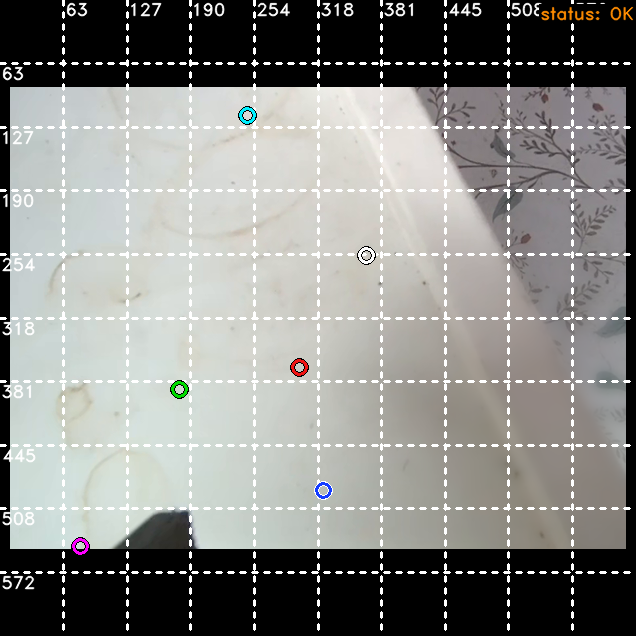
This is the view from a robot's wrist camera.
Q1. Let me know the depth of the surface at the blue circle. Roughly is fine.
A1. About 0.14 m.

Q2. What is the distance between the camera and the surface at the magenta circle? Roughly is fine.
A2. About 0.16 m.

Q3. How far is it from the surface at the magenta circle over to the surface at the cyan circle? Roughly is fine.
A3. About 0.11 m.

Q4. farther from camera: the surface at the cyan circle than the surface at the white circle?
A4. Yes.

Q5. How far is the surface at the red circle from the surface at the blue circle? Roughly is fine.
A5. About 0.03 m.

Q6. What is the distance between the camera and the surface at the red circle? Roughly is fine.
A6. About 0.15 m.

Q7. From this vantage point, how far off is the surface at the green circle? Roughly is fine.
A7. About 0.16 m.

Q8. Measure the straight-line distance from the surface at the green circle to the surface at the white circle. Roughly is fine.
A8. About 0.06 m.

